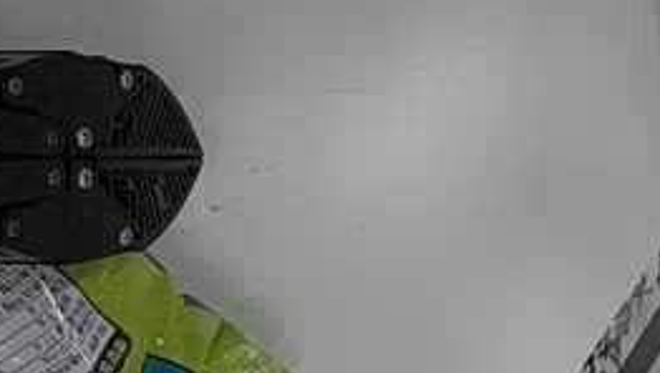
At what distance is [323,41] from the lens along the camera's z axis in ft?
0.807

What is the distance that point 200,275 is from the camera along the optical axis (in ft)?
0.803

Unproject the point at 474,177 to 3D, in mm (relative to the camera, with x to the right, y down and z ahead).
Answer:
(89, -6, 332)

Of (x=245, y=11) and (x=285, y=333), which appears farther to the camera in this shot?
(x=285, y=333)

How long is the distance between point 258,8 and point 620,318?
254.6 cm

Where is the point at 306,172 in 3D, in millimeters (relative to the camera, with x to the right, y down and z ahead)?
(-11, -7, 261)

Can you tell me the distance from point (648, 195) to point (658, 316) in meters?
2.540

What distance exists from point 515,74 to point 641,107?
0.565 ft

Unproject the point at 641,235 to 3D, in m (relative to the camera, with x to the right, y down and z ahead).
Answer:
(0.286, 0.045, 0.488)

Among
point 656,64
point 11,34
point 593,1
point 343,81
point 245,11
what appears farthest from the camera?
point 656,64

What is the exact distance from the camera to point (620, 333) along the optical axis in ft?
7.755

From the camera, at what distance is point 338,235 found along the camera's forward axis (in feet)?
0.929

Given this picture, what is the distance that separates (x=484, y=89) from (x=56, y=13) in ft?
0.739

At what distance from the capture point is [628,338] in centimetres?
242.4

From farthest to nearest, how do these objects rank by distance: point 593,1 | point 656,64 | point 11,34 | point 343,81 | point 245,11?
point 656,64 > point 593,1 > point 343,81 > point 245,11 > point 11,34

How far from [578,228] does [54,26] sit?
38.0 centimetres

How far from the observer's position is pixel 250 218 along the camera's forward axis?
25.0 cm

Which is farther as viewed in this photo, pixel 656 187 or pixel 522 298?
pixel 656 187

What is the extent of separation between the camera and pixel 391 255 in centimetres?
31.0

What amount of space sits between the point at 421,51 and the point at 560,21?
0.122 m

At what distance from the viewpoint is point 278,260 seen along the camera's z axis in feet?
0.874

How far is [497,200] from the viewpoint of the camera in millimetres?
351

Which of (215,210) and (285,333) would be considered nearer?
(215,210)
